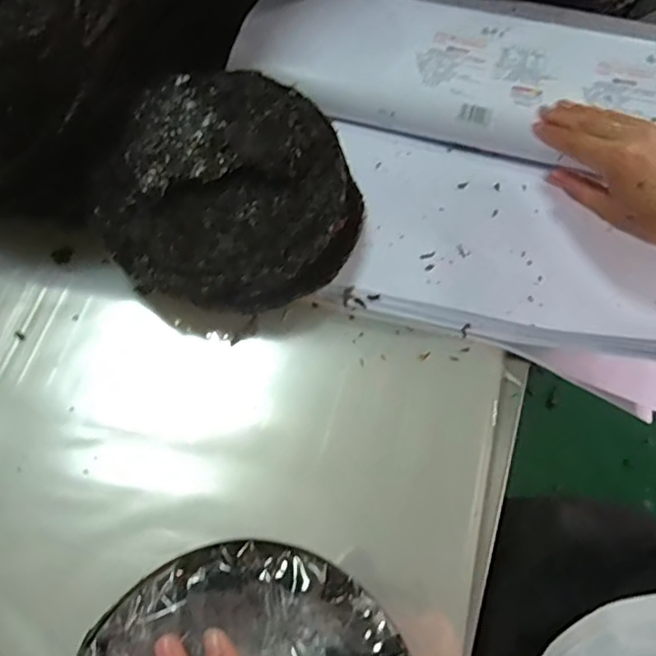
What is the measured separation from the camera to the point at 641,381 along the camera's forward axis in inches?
20.40

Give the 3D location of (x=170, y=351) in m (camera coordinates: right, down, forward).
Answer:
(-0.134, 0.020, 0.491)

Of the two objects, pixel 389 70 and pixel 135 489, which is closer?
pixel 135 489

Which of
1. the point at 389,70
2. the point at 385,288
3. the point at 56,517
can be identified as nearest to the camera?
the point at 56,517

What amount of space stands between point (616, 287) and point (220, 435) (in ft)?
1.17

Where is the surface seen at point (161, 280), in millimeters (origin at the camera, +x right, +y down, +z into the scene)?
(-128, -37, 444)

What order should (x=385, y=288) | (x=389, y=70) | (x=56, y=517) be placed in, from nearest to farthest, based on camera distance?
(x=56, y=517) → (x=385, y=288) → (x=389, y=70)

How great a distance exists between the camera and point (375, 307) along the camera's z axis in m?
0.49

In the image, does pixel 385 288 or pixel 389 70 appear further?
pixel 389 70

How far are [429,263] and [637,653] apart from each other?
32.0 centimetres

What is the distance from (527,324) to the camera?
18.96 inches

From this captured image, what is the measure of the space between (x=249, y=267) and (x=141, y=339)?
0.411 ft

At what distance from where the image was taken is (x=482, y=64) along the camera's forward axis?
568 millimetres

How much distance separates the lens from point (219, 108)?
1.586 feet

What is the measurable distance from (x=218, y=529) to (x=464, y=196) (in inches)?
14.00

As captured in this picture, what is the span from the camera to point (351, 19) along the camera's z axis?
0.59 metres

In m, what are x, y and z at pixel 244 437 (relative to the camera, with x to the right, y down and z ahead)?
(-0.066, 0.085, 0.452)

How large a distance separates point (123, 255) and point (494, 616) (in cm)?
39.6

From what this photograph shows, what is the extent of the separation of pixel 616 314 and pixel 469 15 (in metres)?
0.34

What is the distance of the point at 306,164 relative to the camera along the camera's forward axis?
17.99 inches

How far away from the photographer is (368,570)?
0.44 metres

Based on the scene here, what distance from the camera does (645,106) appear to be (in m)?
0.55

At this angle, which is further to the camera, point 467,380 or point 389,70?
point 389,70
